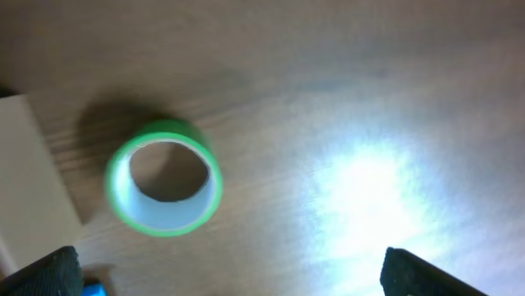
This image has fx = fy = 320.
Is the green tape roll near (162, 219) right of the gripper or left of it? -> left
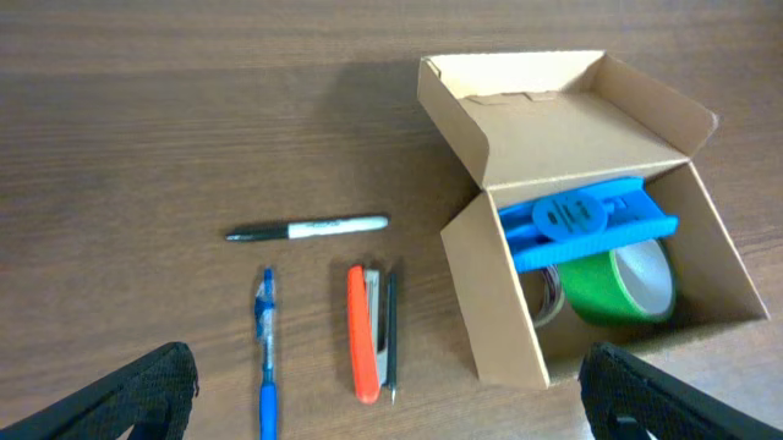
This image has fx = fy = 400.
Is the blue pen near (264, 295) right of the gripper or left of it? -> left
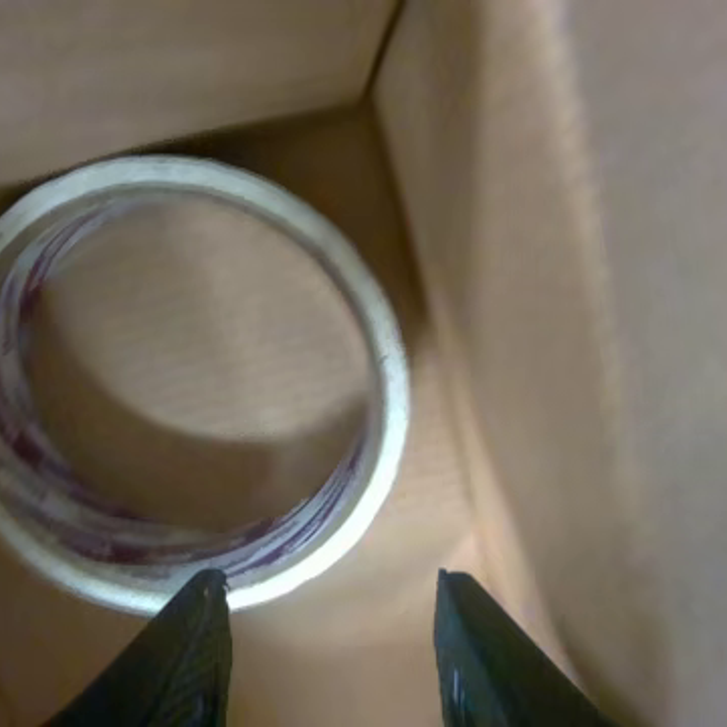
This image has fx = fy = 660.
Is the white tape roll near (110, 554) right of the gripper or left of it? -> left
